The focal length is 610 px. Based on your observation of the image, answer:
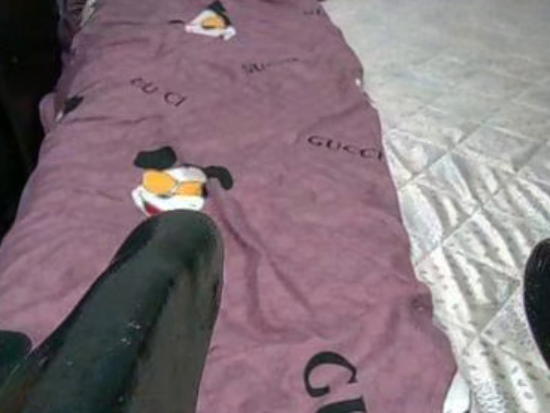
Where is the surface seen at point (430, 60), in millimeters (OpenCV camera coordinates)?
(270, -255, 1037)

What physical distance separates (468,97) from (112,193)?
1.807 feet

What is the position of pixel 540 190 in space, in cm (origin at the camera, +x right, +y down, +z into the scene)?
(32.5, -2.0, 71.4)

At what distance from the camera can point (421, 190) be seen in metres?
0.721

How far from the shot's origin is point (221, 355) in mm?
489

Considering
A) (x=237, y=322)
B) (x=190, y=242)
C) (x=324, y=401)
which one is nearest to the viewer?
(x=190, y=242)

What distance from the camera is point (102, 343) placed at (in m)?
0.066

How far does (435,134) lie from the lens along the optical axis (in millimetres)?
828

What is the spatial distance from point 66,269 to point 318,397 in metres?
0.287

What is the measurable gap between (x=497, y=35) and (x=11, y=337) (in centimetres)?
99.5

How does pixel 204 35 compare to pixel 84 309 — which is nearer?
pixel 84 309

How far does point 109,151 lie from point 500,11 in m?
0.901

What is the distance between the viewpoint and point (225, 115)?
83.2cm

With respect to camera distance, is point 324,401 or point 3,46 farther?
point 3,46

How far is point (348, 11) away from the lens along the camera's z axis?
49.25 inches

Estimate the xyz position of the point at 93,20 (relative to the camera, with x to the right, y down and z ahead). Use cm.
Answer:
(-31.8, -32.9, 111.1)

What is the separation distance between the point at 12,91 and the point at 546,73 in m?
0.914

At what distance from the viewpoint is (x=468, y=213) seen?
679 millimetres

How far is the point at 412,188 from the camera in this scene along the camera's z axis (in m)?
0.725

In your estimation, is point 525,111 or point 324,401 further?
point 525,111

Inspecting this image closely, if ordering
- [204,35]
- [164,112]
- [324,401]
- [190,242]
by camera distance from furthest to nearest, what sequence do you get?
[204,35]
[164,112]
[324,401]
[190,242]

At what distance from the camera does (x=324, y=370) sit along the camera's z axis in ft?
1.519

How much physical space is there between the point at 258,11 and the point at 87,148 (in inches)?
18.98
